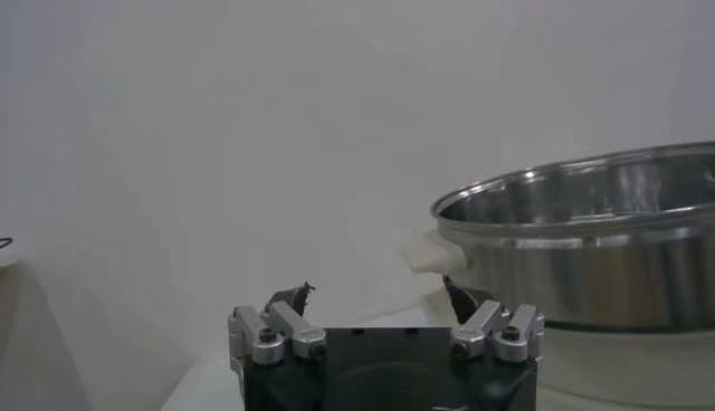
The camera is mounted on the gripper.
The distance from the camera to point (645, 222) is 21 cm.
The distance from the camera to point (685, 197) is 37 cm.
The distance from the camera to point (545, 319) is 26 cm.
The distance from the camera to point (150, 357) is 65 cm.
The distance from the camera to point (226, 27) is 56 cm.
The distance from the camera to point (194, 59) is 57 cm.
